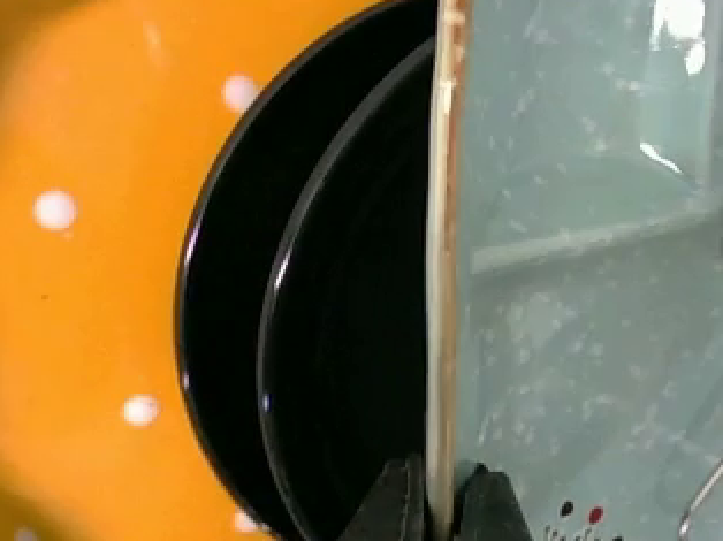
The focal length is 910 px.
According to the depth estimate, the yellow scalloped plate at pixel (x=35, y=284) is 0.21 metres from the camera.
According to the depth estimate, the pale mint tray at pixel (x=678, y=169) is 0.17 metres from the camera.
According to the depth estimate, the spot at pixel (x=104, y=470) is 0.22 metres from the camera.
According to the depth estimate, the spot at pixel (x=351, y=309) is 0.19 metres from the camera.
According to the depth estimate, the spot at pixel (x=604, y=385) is 0.18 metres from the camera.
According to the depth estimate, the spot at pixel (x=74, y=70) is 0.20 metres from the camera.
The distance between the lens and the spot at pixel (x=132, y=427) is 0.22 metres.
